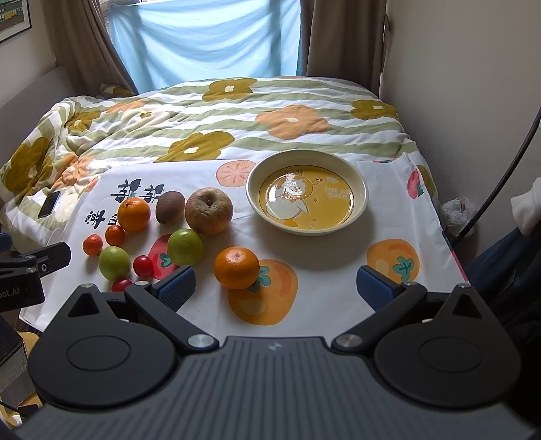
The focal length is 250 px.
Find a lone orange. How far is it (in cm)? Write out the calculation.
Position in the image: (237, 267)
Opposite edges: (213, 266), (259, 270)
Span in pixels = √((259 − 213)² + (270 − 266)²) = 46 px
True span ≈ 5.7 cm
Depth = focal length × true span ÷ span in pixels = 250 × 5.7 ÷ 46 = 31.0 cm
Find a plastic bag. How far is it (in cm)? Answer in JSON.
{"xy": [458, 210], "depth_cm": 73.8}
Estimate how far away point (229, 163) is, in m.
0.50
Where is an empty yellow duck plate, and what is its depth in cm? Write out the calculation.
Position in the image: (355, 179)
Opposite edges: (246, 189), (367, 196)
Span in pixels = √((367 − 246)² + (196 − 189)²) = 121 px
True span ≈ 19.3 cm
Depth = focal length × true span ÷ span in pixels = 250 × 19.3 ÷ 121 = 39.9 cm
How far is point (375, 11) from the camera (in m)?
1.03
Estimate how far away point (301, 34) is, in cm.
127.2
